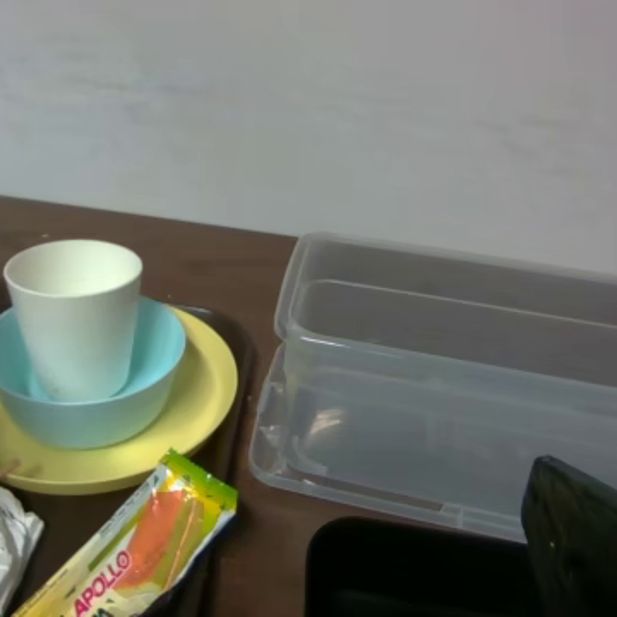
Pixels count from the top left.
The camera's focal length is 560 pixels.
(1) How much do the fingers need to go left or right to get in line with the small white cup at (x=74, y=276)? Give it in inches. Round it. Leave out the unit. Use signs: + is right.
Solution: -4
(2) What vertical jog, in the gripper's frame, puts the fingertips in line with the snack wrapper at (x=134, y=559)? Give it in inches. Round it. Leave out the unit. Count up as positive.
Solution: -5
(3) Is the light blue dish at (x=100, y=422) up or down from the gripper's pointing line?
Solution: down
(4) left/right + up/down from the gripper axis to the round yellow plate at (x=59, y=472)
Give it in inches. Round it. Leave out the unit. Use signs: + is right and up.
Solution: (-4, -5)
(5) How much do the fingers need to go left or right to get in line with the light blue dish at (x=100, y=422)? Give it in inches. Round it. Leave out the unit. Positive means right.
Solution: -3
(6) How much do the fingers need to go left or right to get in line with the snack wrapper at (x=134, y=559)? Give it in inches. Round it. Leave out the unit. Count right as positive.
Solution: -2
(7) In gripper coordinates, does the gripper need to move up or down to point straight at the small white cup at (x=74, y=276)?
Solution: down
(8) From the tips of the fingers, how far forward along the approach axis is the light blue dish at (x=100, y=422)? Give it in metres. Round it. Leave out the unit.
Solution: 0.18
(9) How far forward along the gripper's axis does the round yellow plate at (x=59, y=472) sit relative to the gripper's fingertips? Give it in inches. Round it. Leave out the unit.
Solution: 6
